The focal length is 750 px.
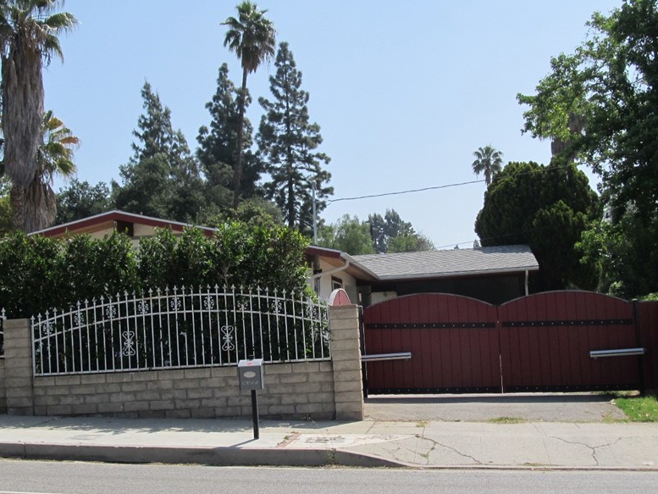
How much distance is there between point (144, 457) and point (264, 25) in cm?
3412

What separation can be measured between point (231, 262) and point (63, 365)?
3.28 meters

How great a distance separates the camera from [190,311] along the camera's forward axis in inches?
469

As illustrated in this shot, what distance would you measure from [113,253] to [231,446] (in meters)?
4.74

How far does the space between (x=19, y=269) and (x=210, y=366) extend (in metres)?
4.03

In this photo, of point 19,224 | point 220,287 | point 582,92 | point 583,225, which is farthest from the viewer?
point 583,225

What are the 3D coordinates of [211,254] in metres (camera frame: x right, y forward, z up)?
(-1.97, 12.53, -0.13)

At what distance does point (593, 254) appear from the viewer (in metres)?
20.5

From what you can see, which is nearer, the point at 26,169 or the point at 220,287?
the point at 220,287

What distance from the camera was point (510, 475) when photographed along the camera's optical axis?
27.2ft

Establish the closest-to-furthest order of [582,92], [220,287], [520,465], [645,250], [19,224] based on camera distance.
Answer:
[520,465] → [220,287] → [645,250] → [582,92] → [19,224]

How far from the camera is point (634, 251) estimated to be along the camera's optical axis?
16647 millimetres

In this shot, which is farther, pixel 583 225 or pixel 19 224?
pixel 583 225

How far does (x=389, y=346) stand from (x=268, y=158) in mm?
42259

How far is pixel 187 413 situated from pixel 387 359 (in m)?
3.61

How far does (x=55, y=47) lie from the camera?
78.9 ft

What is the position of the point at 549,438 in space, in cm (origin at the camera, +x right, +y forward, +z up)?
(296, 1004, -257)

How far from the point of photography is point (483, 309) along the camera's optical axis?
1328 centimetres

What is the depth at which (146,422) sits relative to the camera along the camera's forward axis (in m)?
11.5

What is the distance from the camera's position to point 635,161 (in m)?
18.5

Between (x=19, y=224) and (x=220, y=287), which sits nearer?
(x=220, y=287)

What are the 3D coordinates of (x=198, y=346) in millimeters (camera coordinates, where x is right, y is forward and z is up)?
(-2143, 12292, -1643)

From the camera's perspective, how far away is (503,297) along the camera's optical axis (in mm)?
25704
